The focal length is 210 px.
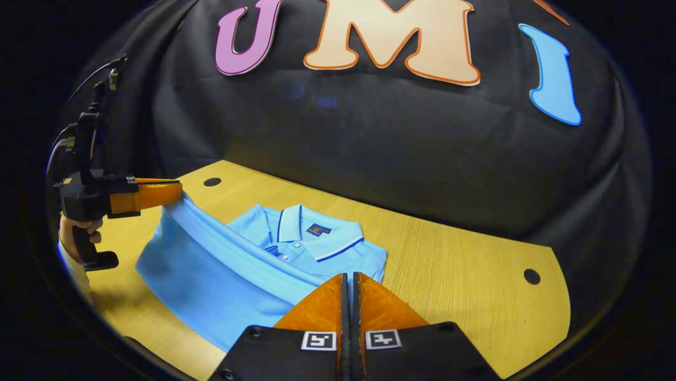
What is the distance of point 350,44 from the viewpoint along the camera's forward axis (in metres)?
0.310

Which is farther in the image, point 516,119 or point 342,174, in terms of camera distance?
point 342,174

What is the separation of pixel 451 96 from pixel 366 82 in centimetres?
17.0

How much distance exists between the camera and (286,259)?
1.018 feet

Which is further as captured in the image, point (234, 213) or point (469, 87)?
point (234, 213)

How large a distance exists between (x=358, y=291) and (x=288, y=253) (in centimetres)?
23.8

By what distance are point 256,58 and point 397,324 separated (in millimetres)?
583

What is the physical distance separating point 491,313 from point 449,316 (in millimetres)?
86

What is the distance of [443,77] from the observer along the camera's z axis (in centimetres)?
28.8

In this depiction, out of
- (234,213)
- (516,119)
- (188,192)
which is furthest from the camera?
(188,192)

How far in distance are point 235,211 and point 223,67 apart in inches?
18.21

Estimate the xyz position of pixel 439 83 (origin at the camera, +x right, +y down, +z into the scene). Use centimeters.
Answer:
(18.9, -23.1, 29.7)

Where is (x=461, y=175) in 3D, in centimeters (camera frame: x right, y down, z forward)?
(25.9, -3.4, 36.8)

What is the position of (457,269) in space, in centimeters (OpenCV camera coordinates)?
(21.7, 16.7, 29.8)

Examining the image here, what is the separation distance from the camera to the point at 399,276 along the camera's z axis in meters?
0.293

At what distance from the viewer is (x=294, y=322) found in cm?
7.7

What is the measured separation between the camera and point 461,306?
223mm

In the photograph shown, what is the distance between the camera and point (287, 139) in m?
0.478

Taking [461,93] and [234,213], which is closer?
[461,93]

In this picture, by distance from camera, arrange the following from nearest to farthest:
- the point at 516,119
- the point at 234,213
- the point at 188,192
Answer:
the point at 516,119, the point at 234,213, the point at 188,192

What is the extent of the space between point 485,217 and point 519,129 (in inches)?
9.70

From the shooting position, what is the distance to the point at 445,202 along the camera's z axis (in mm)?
413

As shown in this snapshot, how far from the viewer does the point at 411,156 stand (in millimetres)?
393
